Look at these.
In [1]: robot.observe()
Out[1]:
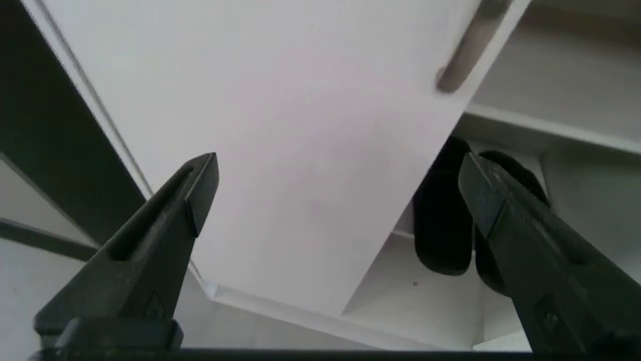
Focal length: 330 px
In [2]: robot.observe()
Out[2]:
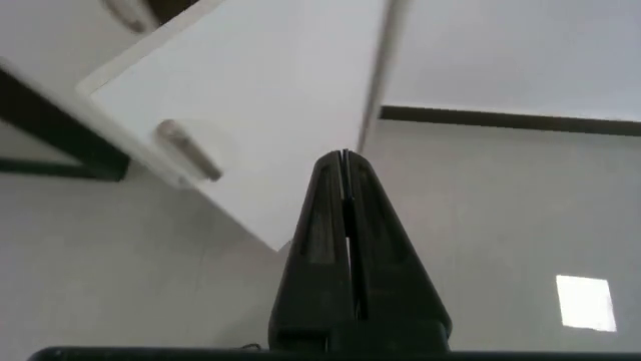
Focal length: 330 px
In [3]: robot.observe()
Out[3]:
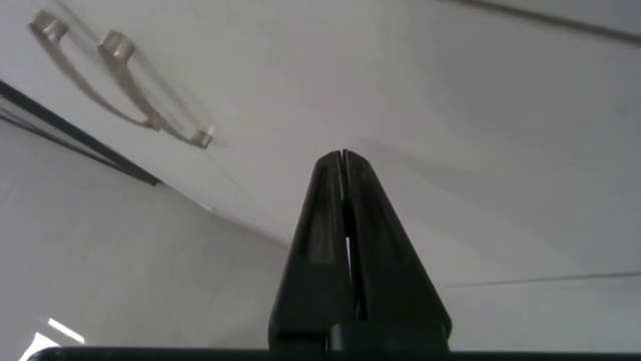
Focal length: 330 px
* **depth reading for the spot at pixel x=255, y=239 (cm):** 91.1
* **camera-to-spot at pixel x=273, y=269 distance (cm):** 87.9
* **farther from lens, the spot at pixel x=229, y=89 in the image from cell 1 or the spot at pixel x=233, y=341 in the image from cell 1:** spot at pixel x=233, y=341 in the image from cell 1
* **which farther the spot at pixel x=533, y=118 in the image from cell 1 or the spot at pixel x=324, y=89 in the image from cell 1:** spot at pixel x=533, y=118 in the image from cell 1
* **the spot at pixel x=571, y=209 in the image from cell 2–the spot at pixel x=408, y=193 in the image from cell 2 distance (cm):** 51.0
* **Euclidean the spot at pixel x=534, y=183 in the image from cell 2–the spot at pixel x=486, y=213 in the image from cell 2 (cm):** 19.2
